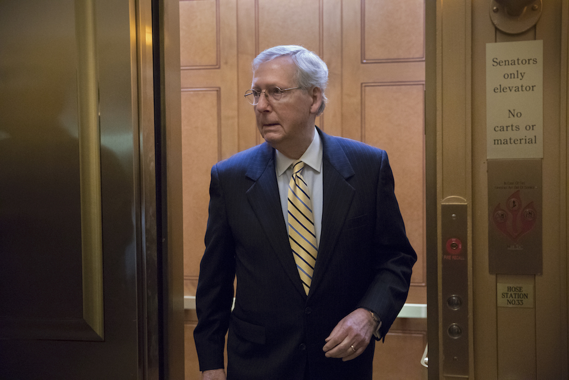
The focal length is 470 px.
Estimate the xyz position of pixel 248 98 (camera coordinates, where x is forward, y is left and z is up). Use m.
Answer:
(2.83, 0.22, 0.55)

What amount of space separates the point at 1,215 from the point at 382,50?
2151 mm

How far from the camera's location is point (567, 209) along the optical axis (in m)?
1.40

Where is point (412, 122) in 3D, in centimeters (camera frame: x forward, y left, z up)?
(276, -75, 40)

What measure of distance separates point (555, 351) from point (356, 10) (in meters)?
2.09

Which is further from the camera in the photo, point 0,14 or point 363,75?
point 363,75

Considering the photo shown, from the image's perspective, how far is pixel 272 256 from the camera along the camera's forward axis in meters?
1.53

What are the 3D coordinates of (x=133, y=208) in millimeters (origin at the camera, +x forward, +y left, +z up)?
(1485, 478, -60)

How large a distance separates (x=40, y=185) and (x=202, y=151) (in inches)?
59.2

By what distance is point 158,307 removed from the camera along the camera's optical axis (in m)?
1.61

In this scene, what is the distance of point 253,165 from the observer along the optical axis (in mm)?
1659

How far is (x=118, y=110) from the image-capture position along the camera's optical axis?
4.86 feet

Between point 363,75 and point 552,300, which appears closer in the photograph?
point 552,300

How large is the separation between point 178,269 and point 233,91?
59.7 inches

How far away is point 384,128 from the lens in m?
2.79

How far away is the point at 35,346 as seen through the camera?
1552mm

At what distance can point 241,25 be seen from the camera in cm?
288

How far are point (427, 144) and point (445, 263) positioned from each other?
0.38m

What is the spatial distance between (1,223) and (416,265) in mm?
2162

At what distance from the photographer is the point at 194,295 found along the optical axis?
3041mm
